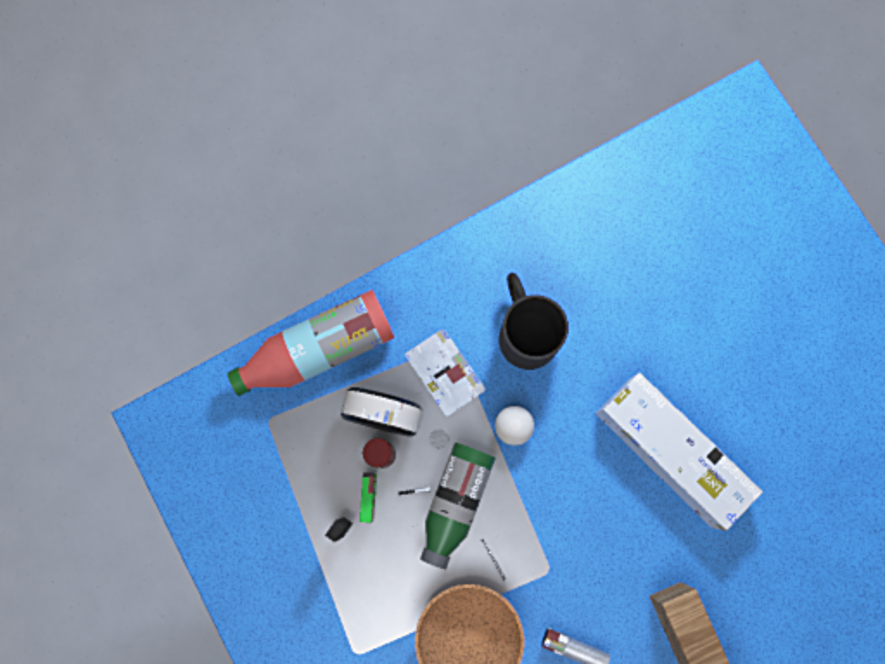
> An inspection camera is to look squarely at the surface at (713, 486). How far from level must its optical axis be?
Around 90°.
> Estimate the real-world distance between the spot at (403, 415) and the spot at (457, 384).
Around 0.102 m.
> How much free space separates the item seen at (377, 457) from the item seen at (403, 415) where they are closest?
Around 0.011 m.
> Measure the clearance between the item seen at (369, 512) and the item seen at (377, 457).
Around 0.007 m.
